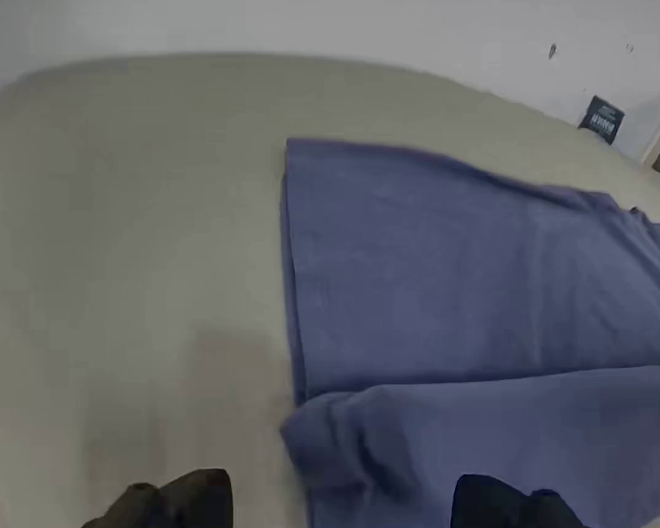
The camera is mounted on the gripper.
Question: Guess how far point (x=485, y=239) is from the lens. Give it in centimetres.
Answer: 28.2 centimetres

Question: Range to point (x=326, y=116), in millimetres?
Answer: 419 millimetres

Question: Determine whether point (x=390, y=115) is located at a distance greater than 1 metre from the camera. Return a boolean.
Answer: false

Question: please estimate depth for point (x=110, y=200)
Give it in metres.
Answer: 0.254 metres

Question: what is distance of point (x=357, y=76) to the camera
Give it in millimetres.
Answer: 617 millimetres

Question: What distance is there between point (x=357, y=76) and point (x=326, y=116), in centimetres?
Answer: 27.2 centimetres

